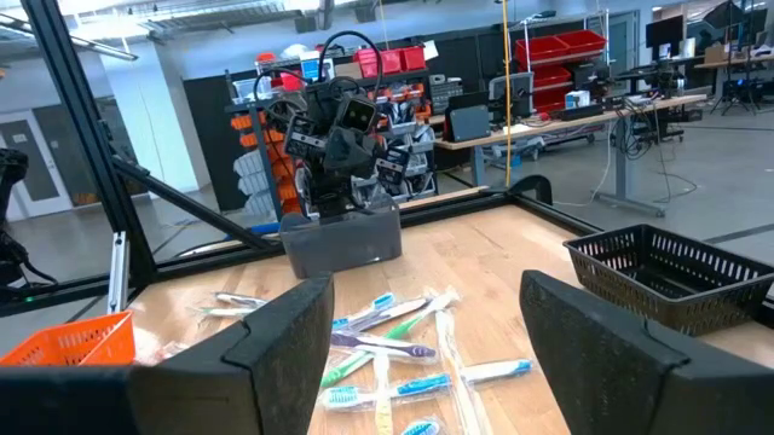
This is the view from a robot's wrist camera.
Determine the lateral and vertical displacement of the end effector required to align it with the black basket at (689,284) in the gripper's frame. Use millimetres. 304 mm right; 150 mm down
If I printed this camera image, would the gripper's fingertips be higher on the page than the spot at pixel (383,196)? No
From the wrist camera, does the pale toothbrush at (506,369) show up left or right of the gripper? Right
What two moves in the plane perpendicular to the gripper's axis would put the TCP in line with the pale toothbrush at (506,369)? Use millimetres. 92 mm right; 188 mm down
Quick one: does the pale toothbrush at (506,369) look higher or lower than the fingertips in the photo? Lower
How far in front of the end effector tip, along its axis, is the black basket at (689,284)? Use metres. ~0.259 m
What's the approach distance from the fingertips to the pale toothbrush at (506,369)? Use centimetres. ~17.8 cm
